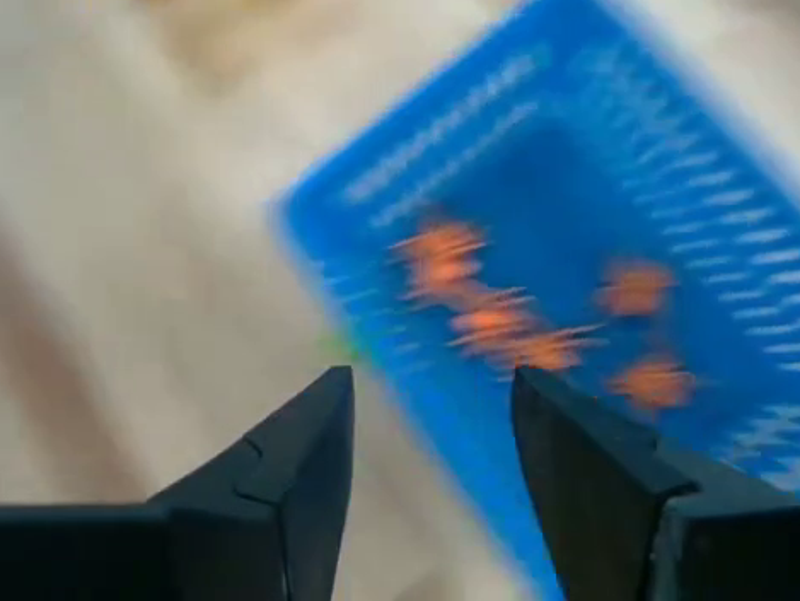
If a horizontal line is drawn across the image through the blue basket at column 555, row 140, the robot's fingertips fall below it.
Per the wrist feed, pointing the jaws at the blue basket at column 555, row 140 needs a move up.
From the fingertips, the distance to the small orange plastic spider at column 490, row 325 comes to 9.5 centimetres.
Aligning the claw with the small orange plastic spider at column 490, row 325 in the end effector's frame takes 2.6 centimetres right and 2.5 centimetres down.
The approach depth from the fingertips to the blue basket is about 11.4 centimetres.
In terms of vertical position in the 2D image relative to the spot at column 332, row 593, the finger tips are further up.
